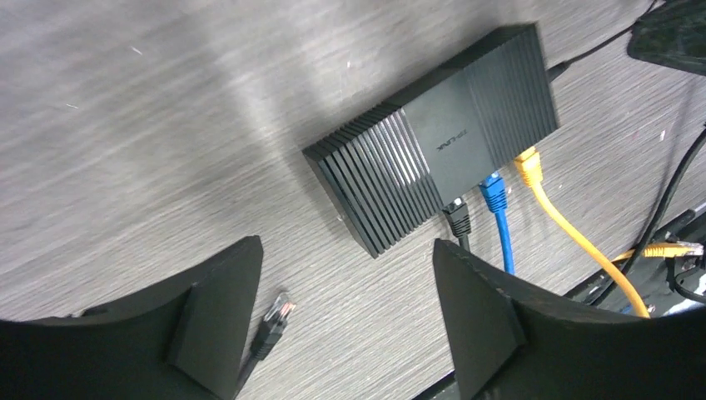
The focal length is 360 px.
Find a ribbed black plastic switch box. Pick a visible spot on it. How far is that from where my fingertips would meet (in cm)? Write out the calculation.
Where the fingertips would meet: at (345, 245), depth ≈ 14.9 cm
Ribbed black plastic switch box: at (415, 152), depth ≈ 18.7 cm
Ahead = object depth − fingertip depth = 18.7 − 14.9 = 3.8 cm
Right of the fingertips ≈ 3.6 cm
Down from the fingertips ≈ -4.4 cm
Distance = √(ahead² + right² + down²) = √(3.8² + 3.6² + (-4.4)²) = 6.8 cm
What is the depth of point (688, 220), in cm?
35.1
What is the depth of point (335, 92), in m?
0.189
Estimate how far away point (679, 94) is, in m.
0.289
